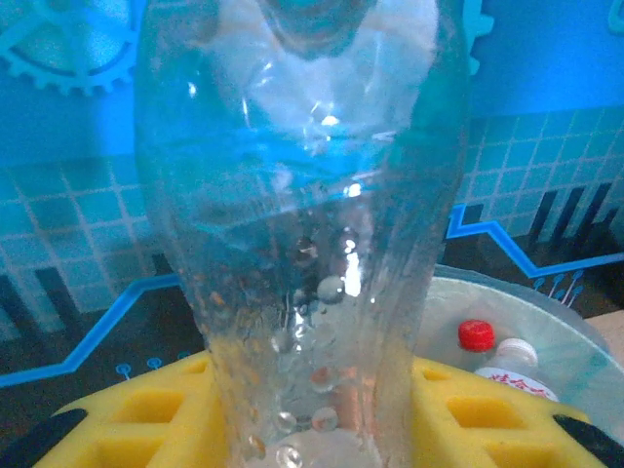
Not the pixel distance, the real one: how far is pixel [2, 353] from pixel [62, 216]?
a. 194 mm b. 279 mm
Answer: a. 194 mm
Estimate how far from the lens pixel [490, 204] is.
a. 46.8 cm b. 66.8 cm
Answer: a. 46.8 cm
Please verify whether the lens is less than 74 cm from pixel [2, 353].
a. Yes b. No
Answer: a. Yes
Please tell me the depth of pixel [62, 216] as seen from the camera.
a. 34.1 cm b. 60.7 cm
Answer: a. 34.1 cm
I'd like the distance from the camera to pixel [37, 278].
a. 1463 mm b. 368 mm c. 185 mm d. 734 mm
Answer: b. 368 mm
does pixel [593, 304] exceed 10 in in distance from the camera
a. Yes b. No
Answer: a. Yes
